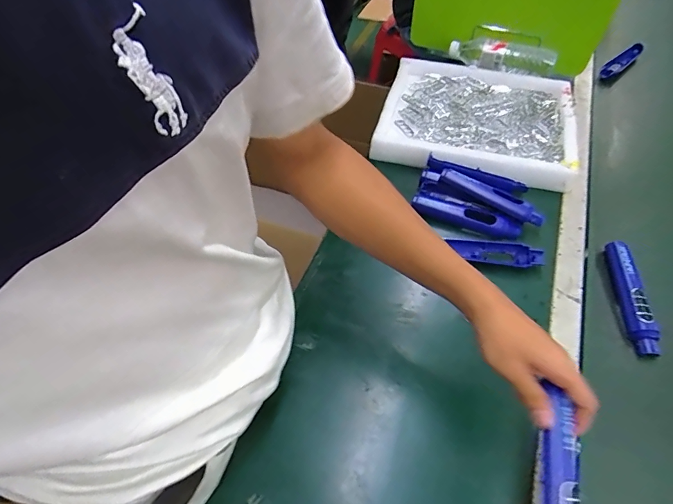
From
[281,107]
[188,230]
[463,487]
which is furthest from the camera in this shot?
[463,487]

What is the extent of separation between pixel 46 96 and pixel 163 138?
0.044 m

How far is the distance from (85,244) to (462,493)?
17.04 inches

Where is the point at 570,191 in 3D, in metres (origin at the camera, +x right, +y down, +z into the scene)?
(0.403, -0.104, 0.655)

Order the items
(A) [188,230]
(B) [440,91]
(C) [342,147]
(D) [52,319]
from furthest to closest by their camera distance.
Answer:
(B) [440,91] > (C) [342,147] > (A) [188,230] > (D) [52,319]

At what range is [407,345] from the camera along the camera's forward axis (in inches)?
20.42

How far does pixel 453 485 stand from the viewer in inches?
16.61

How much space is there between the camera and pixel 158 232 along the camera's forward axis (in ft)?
0.687

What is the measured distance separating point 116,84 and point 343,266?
44.9cm

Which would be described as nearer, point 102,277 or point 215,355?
point 102,277

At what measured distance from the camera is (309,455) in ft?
1.447

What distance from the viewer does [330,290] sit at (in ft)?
1.856

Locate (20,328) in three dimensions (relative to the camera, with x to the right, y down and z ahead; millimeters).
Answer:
(-139, 34, 182)

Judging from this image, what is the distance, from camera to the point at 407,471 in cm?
43.3

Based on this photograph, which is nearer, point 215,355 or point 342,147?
point 215,355

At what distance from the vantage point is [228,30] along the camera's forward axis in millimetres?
199

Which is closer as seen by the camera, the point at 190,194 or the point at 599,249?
the point at 190,194

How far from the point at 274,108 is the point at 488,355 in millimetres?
283

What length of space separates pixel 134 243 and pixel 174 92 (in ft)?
0.252

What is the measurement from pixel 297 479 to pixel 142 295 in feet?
1.013

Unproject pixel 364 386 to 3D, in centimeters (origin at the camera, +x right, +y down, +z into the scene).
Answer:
(3.6, 16.7, 48.6)

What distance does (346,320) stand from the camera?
542 millimetres

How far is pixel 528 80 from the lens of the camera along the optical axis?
807mm
